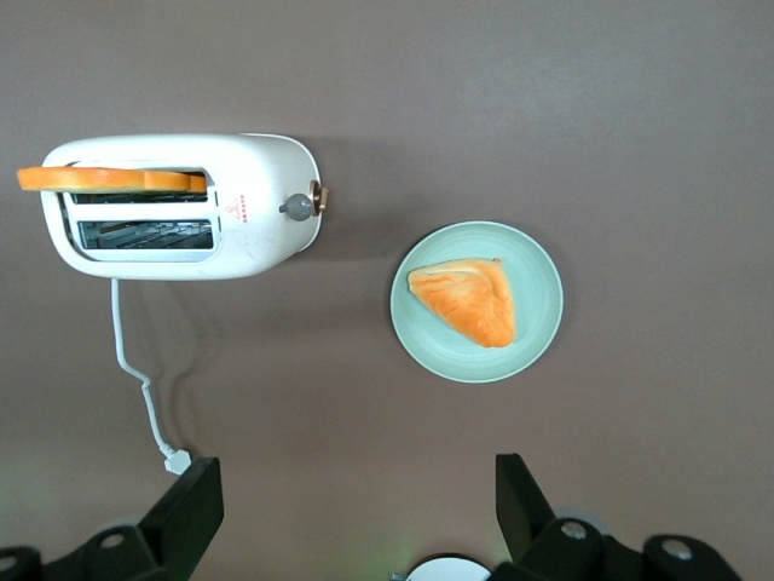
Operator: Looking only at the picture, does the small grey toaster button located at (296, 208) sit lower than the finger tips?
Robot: no
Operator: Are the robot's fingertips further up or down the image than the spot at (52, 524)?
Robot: up
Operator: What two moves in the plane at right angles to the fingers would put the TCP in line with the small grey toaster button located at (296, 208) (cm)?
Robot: left: 7.5, up: 9.3
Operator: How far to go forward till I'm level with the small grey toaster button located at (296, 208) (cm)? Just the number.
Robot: 26.8
